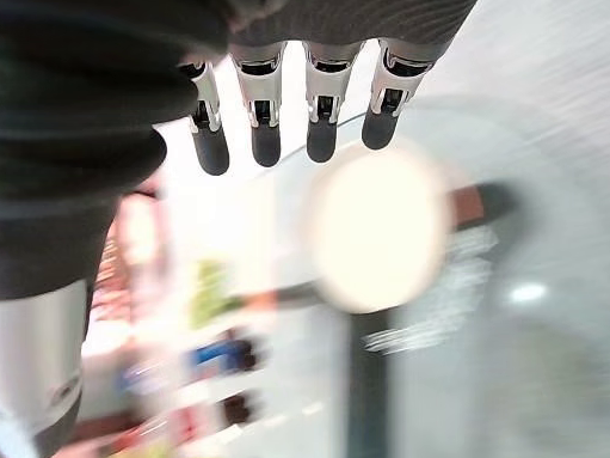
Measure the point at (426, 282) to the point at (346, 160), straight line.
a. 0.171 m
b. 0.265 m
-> a.
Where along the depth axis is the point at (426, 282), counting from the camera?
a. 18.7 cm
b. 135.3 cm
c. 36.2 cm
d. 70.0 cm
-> c.
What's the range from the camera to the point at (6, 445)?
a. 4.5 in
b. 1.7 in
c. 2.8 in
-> c.
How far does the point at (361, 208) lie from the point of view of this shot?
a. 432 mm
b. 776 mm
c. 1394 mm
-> a.
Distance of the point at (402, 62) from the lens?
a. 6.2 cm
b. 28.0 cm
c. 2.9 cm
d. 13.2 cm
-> d.
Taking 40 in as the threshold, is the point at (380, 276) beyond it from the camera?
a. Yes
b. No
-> b.
